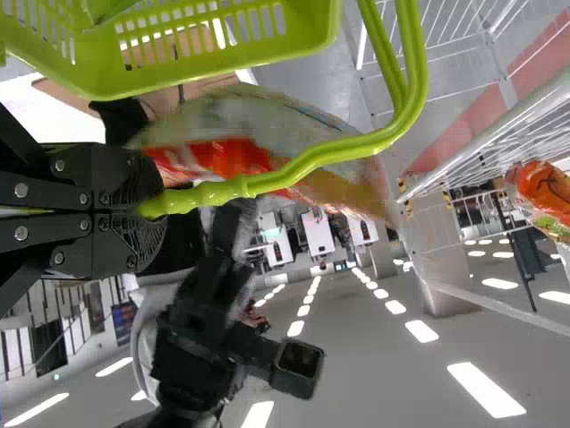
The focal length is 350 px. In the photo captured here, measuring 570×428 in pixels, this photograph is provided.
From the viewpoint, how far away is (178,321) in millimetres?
317

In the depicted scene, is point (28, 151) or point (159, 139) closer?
point (28, 151)

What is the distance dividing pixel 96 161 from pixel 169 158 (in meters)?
0.063

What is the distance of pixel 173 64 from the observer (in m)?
0.342

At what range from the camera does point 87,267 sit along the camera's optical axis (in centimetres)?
15.1

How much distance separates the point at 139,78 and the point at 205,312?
23.4cm

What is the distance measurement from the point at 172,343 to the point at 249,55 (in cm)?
28.1

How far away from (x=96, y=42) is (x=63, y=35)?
33 mm

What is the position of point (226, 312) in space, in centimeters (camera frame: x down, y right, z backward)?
(8.9, -5.3, -31.9)

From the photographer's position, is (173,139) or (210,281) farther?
(210,281)

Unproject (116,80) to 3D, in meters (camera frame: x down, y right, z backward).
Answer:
(-0.131, -0.164, -0.339)

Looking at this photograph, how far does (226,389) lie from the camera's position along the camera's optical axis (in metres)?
0.325

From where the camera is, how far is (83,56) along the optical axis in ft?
1.045

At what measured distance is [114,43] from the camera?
13.35 inches

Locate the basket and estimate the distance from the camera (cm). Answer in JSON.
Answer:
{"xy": [132, 84], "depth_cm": 34.0}

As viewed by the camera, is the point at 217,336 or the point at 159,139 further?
the point at 217,336

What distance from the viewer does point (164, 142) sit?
0.209m

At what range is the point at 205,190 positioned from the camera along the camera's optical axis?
0.171 meters
